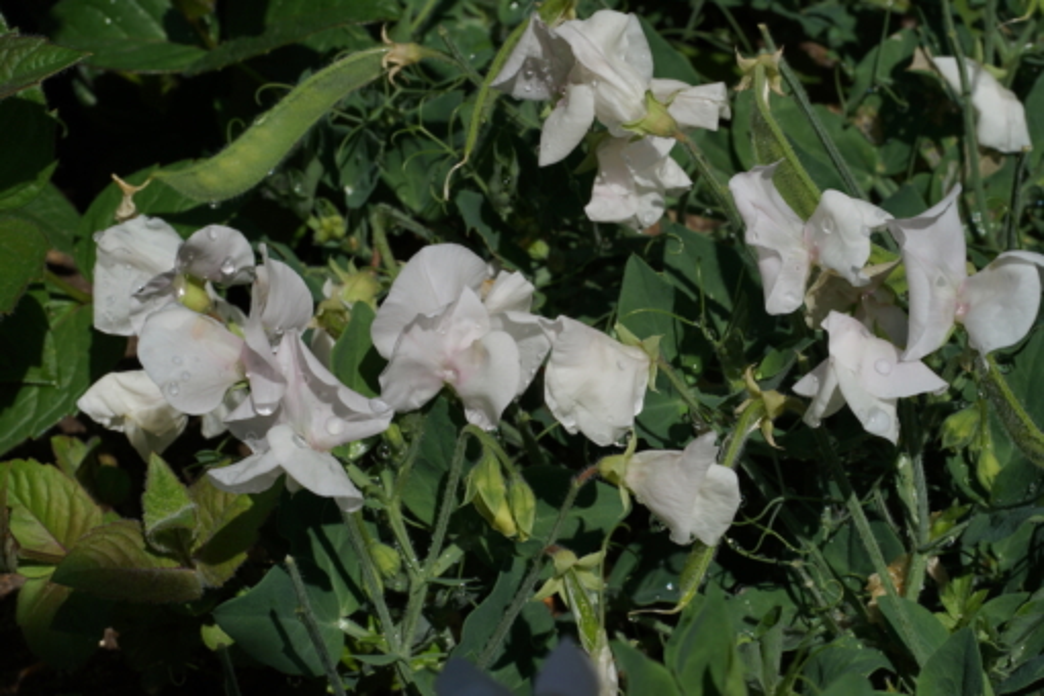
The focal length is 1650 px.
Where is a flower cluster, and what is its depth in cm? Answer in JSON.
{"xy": [613, 101], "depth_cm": 35.5}
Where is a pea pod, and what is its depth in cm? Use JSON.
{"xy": [275, 132], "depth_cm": 38.5}
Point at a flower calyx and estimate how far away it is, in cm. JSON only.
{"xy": [768, 406], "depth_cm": 32.9}
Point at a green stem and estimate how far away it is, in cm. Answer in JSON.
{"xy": [529, 580], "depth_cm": 32.7}
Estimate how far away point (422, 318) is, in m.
0.329
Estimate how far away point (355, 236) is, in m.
0.451
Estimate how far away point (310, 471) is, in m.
0.310
